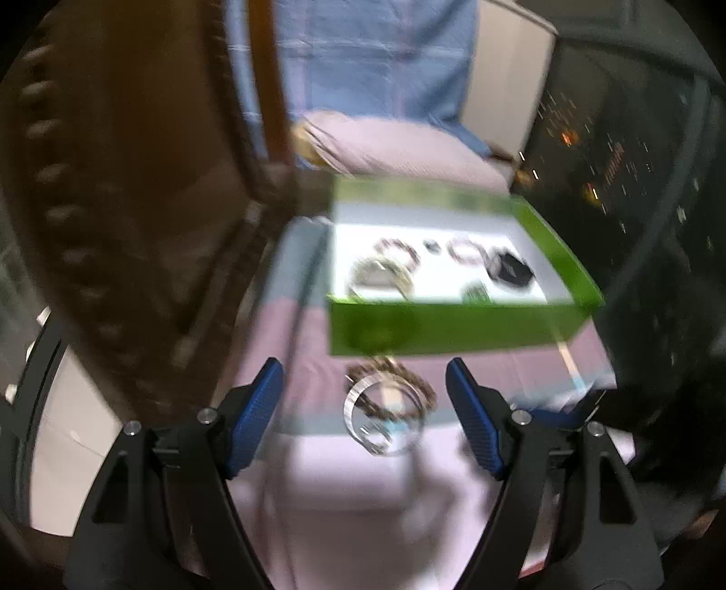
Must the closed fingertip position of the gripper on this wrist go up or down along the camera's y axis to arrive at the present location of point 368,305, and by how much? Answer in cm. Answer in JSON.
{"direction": "up", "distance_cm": 2.4}

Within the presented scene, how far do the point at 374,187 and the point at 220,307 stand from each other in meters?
0.249

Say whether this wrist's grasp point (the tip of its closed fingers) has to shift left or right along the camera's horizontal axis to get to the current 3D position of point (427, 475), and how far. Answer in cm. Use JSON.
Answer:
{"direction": "right", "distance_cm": 4.5}

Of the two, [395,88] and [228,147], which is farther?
[395,88]

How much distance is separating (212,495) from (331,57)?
1.056 metres

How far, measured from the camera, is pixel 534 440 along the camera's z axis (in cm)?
6.0

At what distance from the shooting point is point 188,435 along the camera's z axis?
6.0 cm

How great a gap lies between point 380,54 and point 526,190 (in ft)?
2.800

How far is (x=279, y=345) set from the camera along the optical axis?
0.193 metres

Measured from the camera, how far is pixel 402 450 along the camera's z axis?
17.5 centimetres

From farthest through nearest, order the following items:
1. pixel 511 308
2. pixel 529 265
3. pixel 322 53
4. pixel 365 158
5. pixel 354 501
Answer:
pixel 322 53 → pixel 365 158 → pixel 529 265 → pixel 511 308 → pixel 354 501

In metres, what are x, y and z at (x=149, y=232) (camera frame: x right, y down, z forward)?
(-0.089, -0.023, 0.088)

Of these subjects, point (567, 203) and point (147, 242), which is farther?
point (567, 203)

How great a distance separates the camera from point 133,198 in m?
0.076

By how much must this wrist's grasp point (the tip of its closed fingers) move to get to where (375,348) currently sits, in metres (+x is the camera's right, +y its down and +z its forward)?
(0.010, 0.013, 0.090)

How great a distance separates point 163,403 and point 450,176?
0.430 metres

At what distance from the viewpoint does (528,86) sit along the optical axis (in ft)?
2.548

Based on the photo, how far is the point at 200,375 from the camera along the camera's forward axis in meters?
0.118

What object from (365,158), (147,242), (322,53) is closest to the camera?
(147,242)

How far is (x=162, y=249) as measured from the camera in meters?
0.098

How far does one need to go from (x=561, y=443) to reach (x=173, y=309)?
160mm

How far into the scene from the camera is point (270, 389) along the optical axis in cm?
10.0

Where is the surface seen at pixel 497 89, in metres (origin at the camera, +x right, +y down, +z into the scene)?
(0.534, -0.797, 0.806)

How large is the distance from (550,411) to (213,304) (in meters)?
0.209

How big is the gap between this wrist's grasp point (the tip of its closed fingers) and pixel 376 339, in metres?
0.082

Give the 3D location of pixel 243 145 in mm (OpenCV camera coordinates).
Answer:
(-85, -102, 166)

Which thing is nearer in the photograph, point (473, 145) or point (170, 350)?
point (170, 350)
